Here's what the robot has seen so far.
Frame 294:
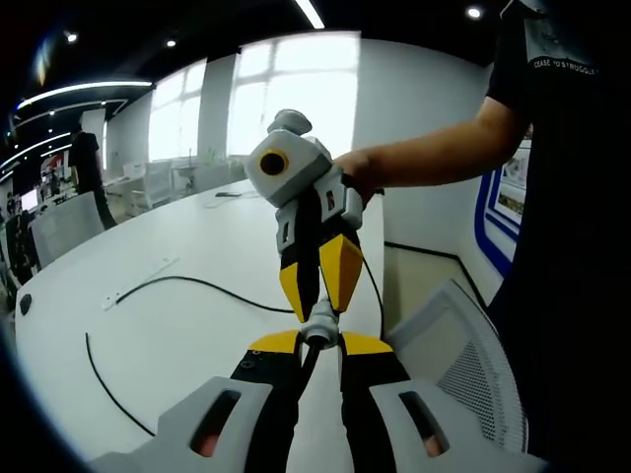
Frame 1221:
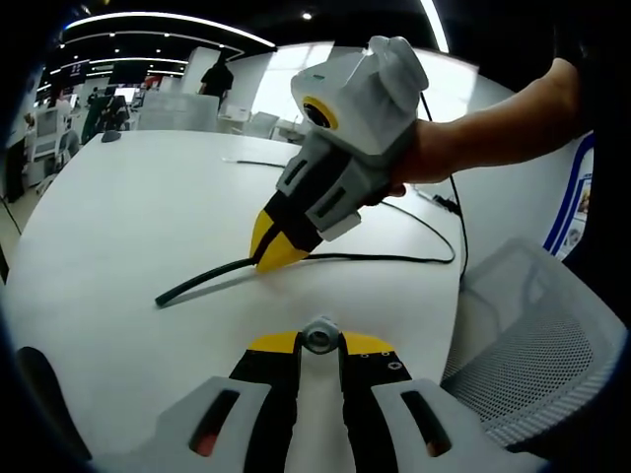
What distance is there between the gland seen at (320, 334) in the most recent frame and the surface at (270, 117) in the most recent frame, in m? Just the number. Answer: 3.459
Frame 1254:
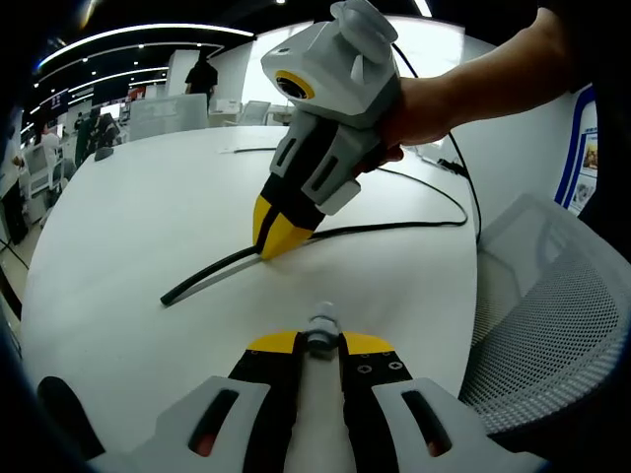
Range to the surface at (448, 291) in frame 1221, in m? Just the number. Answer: 0.283
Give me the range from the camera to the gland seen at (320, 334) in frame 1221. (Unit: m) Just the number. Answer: 0.115
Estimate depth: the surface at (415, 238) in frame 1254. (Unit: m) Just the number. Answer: 0.271
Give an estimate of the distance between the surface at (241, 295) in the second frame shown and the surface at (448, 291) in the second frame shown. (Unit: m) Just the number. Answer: 0.301
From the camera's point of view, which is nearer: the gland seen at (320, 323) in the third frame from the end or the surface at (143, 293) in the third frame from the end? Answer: gland seen at (320, 323) in the third frame from the end
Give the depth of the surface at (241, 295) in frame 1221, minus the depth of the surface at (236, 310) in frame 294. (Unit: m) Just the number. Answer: -0.229
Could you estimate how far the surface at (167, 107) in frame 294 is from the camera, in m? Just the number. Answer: 2.691
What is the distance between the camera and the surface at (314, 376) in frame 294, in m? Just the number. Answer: 0.274
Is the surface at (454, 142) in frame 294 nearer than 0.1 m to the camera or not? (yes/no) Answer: No
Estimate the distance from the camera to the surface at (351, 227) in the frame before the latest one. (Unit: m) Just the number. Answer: 0.153
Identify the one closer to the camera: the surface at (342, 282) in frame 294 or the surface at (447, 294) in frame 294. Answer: surface at (342, 282) in frame 294
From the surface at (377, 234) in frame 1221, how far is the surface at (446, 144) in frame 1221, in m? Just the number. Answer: 0.256
